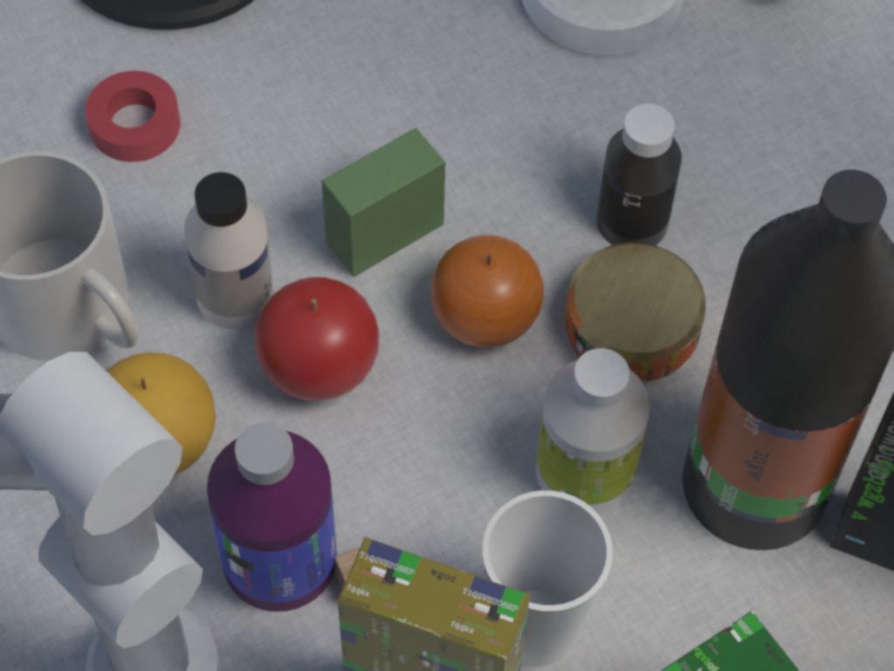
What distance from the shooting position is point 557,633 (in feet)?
3.56

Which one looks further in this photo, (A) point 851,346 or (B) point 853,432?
(B) point 853,432

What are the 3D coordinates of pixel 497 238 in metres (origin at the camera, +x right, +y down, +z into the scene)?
(0.031, -0.059, 1.220)

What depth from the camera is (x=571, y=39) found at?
53.14 inches

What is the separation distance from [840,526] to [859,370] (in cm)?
18.7

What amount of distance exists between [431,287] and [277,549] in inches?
8.63

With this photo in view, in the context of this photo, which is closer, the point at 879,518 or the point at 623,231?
the point at 879,518

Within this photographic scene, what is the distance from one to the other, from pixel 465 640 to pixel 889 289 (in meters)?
0.27

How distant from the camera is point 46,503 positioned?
1.19 meters

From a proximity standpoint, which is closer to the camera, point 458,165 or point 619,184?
point 619,184

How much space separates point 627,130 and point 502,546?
10.62 inches

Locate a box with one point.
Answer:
(384,202)

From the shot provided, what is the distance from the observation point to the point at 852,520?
3.757 ft

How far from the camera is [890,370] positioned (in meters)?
1.24

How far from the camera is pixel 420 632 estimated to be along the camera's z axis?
3.193 feet

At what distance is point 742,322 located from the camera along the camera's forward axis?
1.00 metres

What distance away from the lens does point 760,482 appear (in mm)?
1107

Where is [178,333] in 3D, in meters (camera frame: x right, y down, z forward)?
(-0.167, -0.001, 1.250)
